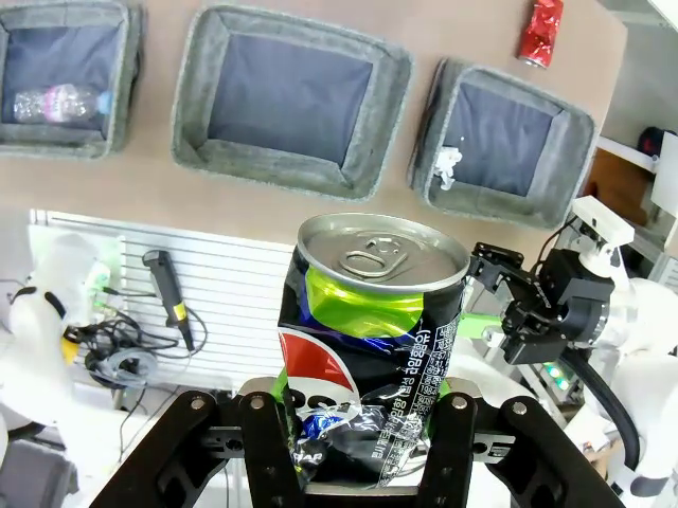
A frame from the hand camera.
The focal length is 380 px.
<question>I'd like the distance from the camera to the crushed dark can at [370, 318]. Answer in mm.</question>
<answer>Approximately 98mm</answer>
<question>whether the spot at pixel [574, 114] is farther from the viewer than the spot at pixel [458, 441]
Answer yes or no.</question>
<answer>Yes</answer>
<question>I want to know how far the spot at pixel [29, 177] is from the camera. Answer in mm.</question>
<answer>Approximately 474mm</answer>
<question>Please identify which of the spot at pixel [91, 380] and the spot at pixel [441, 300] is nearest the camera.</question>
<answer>The spot at pixel [441, 300]</answer>
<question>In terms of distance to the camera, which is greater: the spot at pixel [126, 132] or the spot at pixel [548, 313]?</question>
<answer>The spot at pixel [126, 132]</answer>
